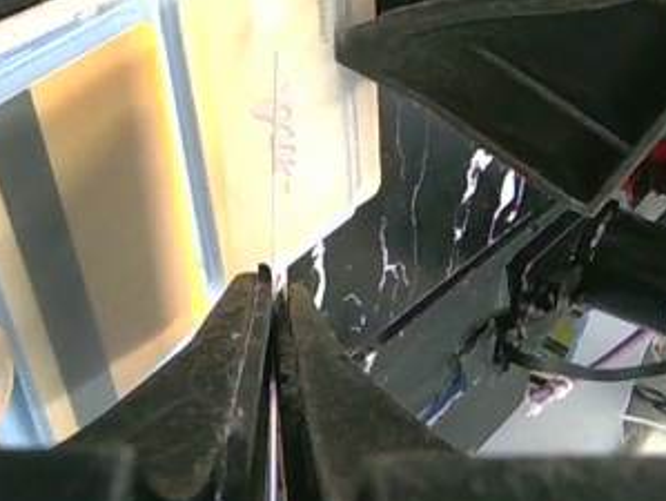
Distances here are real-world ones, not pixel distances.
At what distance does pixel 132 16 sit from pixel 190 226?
5.6 cm

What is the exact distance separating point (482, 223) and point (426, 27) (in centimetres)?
18.2

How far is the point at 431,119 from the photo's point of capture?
0.323 m

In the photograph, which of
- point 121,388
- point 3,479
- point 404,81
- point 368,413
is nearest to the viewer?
point 3,479

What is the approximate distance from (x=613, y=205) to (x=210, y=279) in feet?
1.119

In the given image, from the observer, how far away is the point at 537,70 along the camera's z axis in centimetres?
22.4

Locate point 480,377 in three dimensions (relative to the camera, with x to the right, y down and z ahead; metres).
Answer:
(0.074, 0.064, 0.455)

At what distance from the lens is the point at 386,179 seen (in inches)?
12.19

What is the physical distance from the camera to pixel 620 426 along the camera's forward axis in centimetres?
82.1

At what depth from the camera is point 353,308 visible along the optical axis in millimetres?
321

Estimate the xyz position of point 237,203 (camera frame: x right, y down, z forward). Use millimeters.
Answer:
(-25, -12, 227)

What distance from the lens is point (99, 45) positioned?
174mm

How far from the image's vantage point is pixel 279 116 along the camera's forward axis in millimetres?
229

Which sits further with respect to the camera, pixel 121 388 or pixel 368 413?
pixel 121 388

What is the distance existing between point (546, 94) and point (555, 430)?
44.1 centimetres

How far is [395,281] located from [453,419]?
0.423ft

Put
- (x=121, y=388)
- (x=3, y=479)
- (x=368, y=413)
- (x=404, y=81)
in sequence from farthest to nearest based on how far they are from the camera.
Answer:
(x=404, y=81) → (x=121, y=388) → (x=368, y=413) → (x=3, y=479)

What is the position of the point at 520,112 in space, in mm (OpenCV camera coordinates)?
(50, -37, 233)

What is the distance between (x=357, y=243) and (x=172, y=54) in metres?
0.132

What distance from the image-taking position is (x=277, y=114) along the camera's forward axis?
0.750ft

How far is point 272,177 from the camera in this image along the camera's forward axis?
23.6 cm

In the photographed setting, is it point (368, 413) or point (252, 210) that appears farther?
point (252, 210)

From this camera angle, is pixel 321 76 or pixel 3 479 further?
pixel 321 76
